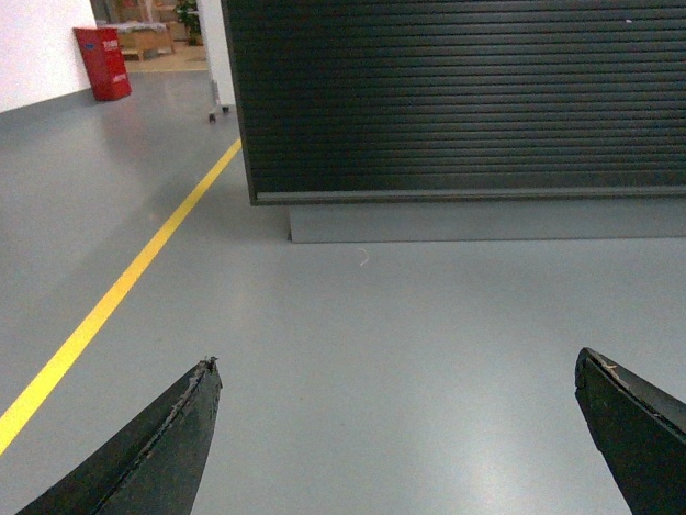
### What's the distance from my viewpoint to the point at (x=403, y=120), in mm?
1126 millimetres

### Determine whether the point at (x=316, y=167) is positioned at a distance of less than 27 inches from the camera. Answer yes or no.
No

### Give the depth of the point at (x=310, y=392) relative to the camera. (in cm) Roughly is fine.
85 centimetres

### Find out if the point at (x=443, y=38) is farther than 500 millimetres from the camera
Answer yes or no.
Yes

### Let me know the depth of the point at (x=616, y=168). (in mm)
1166 millimetres

